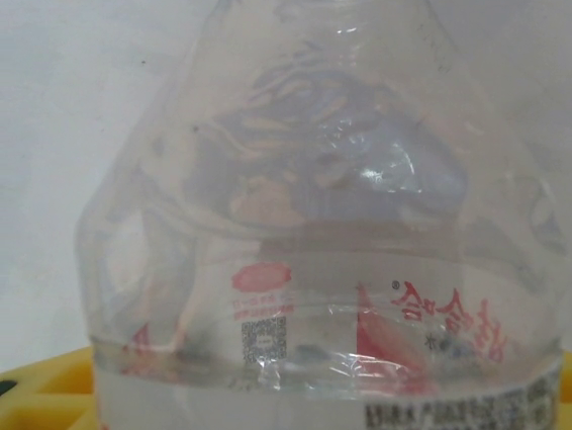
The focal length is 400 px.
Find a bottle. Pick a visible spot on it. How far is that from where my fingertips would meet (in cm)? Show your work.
Where the fingertips would meet: at (327, 341), depth ≈ 9.4 cm
Bottle: at (321, 245), depth ≈ 10.5 cm
Forward = object depth - fingertip depth = 10.5 - 9.4 = 1.1 cm
Right of the fingertips ≈ -0.1 cm
Down from the fingertips ≈ -2.2 cm
Total distance = √(forward² + right² + down²) = √(1.1² + (-0.1)² + (-2.2)²) = 2.5 cm
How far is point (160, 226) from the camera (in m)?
0.107
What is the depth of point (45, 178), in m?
0.113
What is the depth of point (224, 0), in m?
0.104
